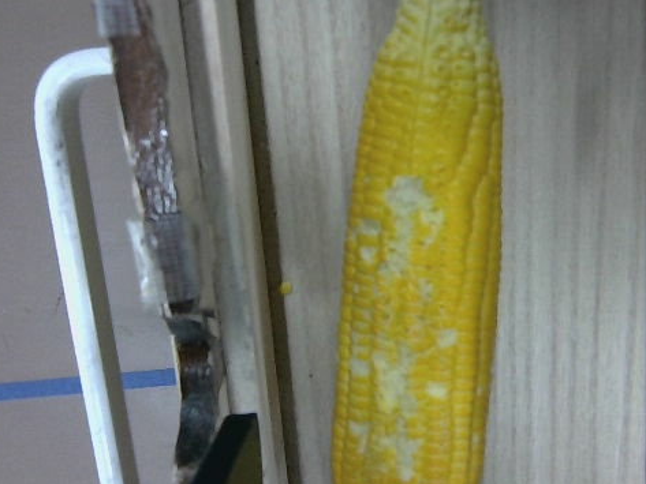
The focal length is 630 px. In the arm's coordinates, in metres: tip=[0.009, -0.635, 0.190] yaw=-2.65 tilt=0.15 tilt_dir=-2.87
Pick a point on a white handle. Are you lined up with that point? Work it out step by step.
White handle: pixel (75, 71)
Where the gripper would land: (432, 387)
Error right in the image ≈ -0.094 m
Error up in the image ≈ 0.091 m
Image right, in the arm's axes = (cos(yaw), sin(yaw)) = (cos(-2.65), sin(-2.65)) = (-0.882, -0.472)
Image up, in the arm's axes = (-sin(yaw), cos(yaw)) = (0.472, -0.882)
Move = error right × image right + error up × image up = -0.094 × (-0.882, -0.472) + 0.091 × (0.472, -0.882) = (0.126, -0.036) m
Target = tip + move = (0.009, -0.635) + (0.126, -0.036) = (0.135, -0.671) m
Distance to move = √(0.126² + (-0.036)²) = 0.131 m
Lined up (within 0.02 m)? 0.131 ≥ 0.02, so no
